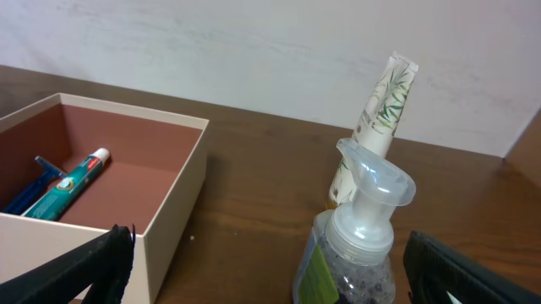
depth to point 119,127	35.2 cm
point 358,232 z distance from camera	16.0 cm
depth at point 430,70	55.1 cm
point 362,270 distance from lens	16.0 cm
